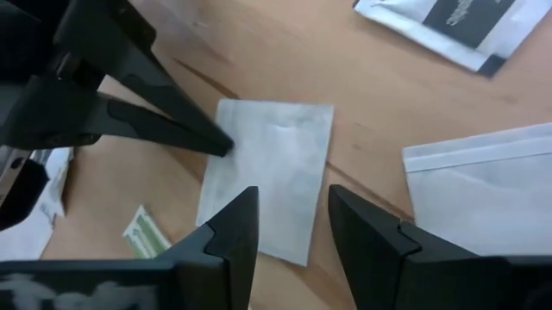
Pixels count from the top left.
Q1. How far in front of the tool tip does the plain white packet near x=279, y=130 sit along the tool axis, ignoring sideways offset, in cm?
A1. 1.7 cm

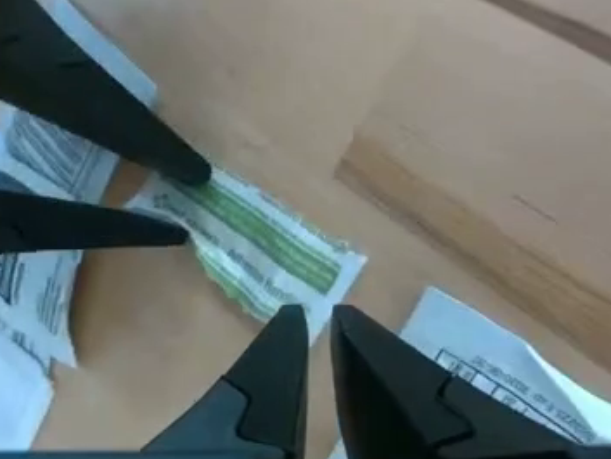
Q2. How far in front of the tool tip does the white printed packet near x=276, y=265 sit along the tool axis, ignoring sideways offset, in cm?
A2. 2.3 cm

